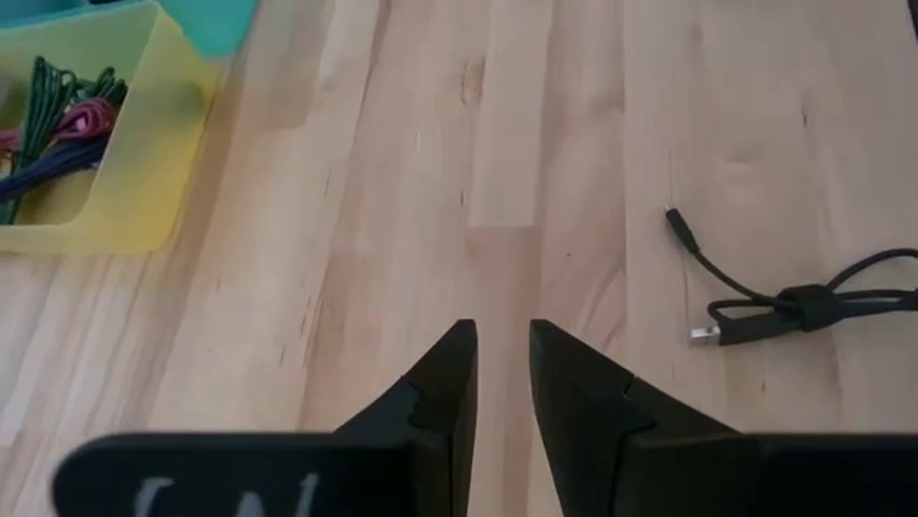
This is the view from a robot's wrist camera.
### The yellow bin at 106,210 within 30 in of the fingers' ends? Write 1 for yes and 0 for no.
1

